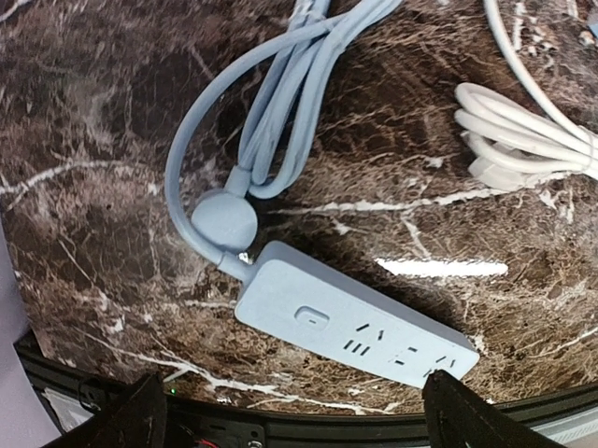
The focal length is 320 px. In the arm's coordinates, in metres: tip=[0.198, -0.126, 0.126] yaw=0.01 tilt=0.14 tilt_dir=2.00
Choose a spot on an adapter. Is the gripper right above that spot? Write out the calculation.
Adapter: at (295, 299)
Where the gripper would land: (305, 293)
Offset right in the picture ≈ -0.004 m
Offset up in the picture ≈ -0.003 m
Picture right, in the arm's axes = (cos(yaw), sin(yaw)) = (cos(0.01), sin(0.01)) = (1.000, 0.010)
Picture up, in the arm's axes = (-sin(yaw), cos(yaw)) = (-0.010, 1.000)
Move = offset right × picture right + offset up × picture up = -0.004 × (1.000, 0.010) + (-0.003) × (-0.010, 1.000) = (-0.004, -0.003) m
New position = tip + move = (0.198, -0.126) + (-0.004, -0.003) = (0.194, -0.129) m
Distance to move = √((-0.004)² + (-0.003)²) = 0.005 m
Lined up (within 0.02 m)? 0.005 < 0.02, so yes
